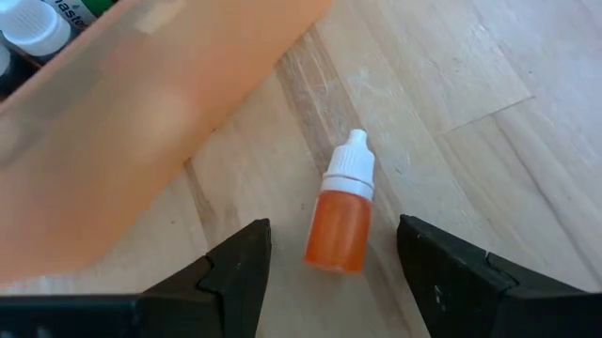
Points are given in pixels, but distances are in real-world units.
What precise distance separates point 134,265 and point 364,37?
0.411 feet

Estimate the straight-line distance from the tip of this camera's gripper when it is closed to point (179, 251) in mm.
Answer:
58

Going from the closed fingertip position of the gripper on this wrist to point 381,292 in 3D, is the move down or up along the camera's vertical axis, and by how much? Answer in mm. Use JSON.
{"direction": "down", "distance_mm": 21}

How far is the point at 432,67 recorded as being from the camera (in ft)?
0.380

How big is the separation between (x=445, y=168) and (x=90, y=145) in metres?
0.111

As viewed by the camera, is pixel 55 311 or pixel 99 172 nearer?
pixel 55 311

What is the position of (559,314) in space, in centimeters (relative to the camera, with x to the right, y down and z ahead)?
(3.8, 2.1, 4.5)

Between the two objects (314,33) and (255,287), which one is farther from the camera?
(314,33)

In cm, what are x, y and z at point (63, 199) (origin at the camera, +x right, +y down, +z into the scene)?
(-6.8, 0.8, 8.5)

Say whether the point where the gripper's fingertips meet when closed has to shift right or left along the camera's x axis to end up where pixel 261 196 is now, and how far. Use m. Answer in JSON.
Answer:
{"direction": "left", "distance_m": 0.025}

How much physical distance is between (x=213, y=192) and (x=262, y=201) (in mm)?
20

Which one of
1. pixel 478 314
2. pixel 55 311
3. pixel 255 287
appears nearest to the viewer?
pixel 55 311

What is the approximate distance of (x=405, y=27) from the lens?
4.74 inches

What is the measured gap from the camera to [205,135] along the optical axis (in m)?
0.119

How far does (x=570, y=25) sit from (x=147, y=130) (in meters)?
0.155

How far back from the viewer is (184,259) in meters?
0.112

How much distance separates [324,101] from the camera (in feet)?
0.387

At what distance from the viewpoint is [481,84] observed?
112mm

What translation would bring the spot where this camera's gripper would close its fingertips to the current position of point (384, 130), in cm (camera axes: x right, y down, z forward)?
(2.0, -3.5, 0.3)

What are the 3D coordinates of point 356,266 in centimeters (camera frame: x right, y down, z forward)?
(1.6, 2.8, 9.2)

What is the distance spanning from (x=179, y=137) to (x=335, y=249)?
2.59 inches

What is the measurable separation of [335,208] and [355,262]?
1.7 cm

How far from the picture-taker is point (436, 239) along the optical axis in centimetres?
8.2

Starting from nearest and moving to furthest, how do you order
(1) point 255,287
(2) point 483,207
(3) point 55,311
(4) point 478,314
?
1. (3) point 55,311
2. (4) point 478,314
3. (1) point 255,287
4. (2) point 483,207

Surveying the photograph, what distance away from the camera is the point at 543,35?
11.4 cm

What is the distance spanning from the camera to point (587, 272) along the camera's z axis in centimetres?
9.7
